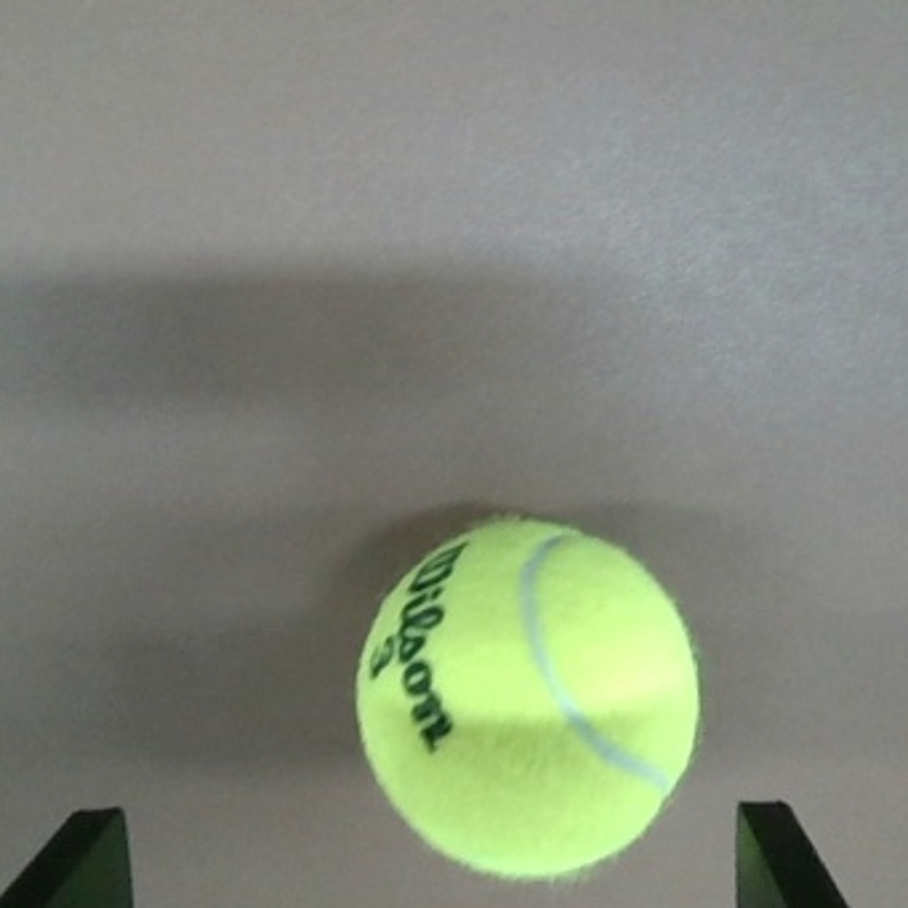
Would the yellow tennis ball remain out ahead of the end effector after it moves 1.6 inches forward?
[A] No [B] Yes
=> [A]
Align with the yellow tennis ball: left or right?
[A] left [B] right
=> [B]
